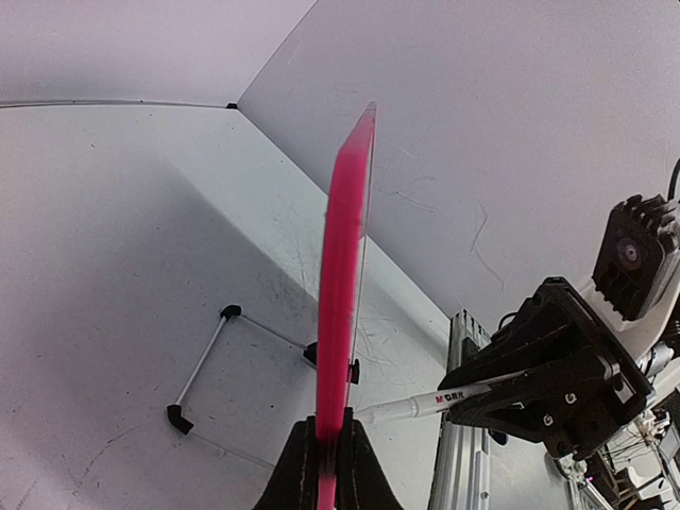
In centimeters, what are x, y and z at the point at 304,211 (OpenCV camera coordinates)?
(-4.9, -6.7, 66.8)

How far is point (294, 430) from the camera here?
0.08 meters

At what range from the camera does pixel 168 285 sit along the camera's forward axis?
34.6 centimetres

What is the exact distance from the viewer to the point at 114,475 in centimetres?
18.6

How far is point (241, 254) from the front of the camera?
460 millimetres

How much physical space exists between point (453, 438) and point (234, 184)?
516 millimetres

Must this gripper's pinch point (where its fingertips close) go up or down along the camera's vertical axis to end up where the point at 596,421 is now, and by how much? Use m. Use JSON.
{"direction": "down", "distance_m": 0.045}

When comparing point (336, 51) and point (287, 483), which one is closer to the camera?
point (287, 483)

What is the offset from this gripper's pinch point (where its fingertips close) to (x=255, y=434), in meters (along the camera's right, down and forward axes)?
(-0.068, 0.115, 0.198)

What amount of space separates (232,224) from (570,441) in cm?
45.9

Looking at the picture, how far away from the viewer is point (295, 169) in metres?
0.79

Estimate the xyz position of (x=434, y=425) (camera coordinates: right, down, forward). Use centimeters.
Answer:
(14.7, 25.3, 46.0)

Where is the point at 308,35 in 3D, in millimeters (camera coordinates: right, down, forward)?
(-53, -499, 750)

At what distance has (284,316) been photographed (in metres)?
0.43

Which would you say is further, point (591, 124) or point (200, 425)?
point (591, 124)

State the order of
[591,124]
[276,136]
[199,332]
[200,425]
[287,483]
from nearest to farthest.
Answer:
[287,483] < [200,425] < [199,332] < [591,124] < [276,136]

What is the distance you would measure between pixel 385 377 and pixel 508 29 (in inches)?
28.24

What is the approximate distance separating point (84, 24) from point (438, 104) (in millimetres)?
668

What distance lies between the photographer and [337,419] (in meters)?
0.08

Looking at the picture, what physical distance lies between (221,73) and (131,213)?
18.72 inches

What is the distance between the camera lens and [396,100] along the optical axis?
72.9 centimetres

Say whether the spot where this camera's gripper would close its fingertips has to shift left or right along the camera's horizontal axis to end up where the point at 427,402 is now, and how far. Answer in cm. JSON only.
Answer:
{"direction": "right", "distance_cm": 4.4}

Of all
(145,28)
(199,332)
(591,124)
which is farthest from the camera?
(591,124)

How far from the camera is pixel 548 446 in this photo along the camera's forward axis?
0.543 feet

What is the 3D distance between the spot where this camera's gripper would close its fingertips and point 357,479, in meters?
0.03

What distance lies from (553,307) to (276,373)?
279 millimetres

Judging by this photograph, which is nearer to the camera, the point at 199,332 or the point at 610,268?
the point at 610,268
